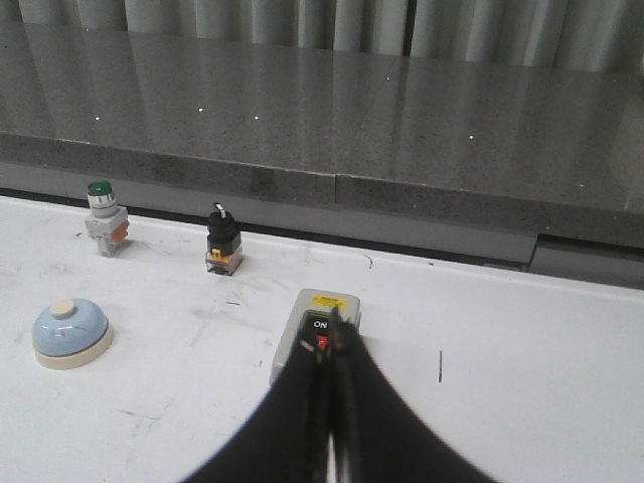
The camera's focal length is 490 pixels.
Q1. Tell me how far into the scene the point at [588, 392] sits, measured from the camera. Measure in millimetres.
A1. Its depth is about 418 millimetres.

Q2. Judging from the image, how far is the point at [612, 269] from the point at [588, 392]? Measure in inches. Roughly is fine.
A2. They're about 7 inches apart.

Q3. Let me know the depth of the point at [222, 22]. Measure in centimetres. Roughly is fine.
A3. Maybe 115 centimetres.

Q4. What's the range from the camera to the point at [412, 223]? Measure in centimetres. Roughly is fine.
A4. Roughly 57 centimetres.

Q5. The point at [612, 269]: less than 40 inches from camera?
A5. Yes

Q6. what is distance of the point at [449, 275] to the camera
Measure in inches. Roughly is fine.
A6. The depth is 22 inches.

